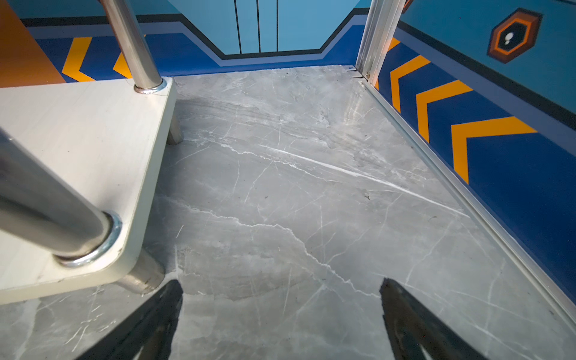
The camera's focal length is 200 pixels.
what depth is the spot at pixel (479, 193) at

0.268 m

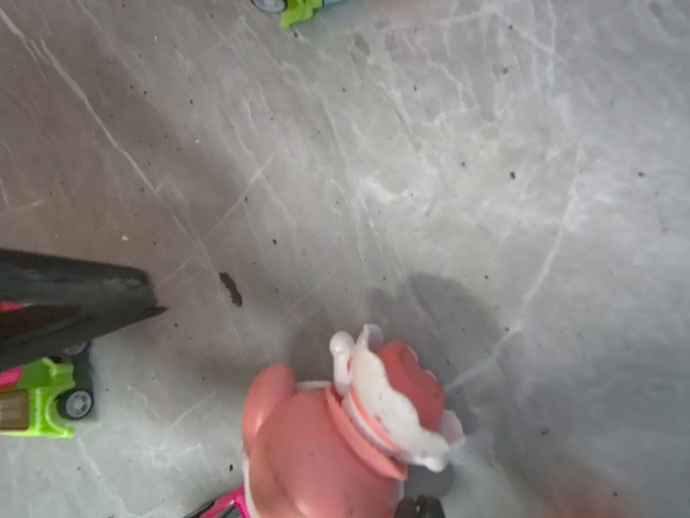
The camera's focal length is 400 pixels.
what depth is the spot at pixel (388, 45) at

0.130 m

